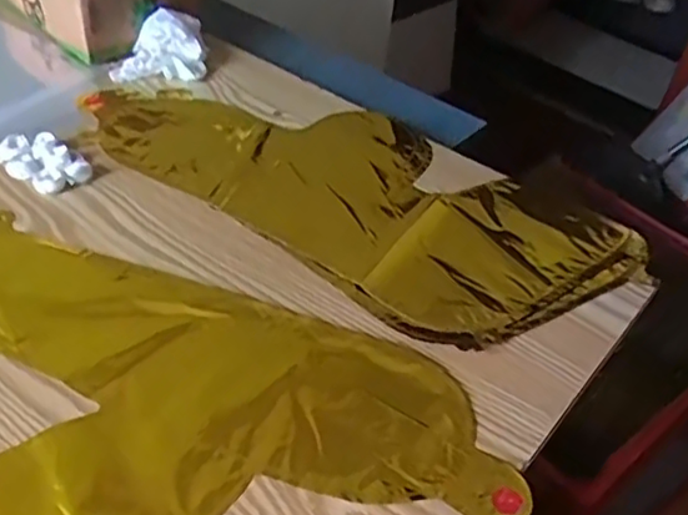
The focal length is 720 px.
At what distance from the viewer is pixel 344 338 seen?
16.81 inches

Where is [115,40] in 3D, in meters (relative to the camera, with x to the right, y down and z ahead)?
(-0.209, -0.199, 0.665)

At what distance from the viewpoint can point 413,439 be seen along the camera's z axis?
1.234 ft

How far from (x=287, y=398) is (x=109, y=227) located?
0.622 feet

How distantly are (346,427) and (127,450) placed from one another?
11.2cm

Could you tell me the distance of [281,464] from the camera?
360 mm

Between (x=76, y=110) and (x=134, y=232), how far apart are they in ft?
0.561

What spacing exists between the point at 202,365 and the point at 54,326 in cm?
9.3

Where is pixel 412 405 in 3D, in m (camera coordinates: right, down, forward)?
(0.038, 0.082, 0.393)

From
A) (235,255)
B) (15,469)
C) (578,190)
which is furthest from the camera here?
(578,190)

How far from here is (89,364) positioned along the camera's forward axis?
39.7 cm

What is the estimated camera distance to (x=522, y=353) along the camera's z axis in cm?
43.3

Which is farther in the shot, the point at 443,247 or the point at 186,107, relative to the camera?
the point at 186,107

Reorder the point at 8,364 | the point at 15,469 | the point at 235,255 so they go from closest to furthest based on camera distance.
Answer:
the point at 15,469, the point at 8,364, the point at 235,255

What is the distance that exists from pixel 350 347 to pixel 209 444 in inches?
4.02

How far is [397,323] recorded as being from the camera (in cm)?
44.1

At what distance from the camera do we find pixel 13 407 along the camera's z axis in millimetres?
372

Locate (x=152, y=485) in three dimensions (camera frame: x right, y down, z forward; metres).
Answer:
(-0.092, 0.110, 0.342)

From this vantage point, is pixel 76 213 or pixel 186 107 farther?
pixel 186 107

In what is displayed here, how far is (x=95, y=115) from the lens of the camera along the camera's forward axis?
59.8 cm

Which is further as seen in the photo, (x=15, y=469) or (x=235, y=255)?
(x=235, y=255)

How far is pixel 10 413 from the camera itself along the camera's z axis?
0.369 metres

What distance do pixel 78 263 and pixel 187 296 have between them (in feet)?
0.255
